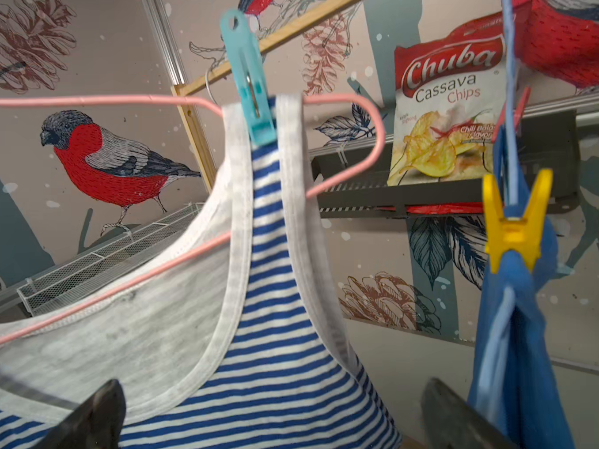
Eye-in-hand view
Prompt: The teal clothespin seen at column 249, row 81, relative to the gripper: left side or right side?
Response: Left

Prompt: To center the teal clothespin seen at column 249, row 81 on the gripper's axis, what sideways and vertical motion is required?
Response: 12 millimeters left, 81 millimeters up

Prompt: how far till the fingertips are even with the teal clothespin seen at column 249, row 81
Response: 105 millimeters

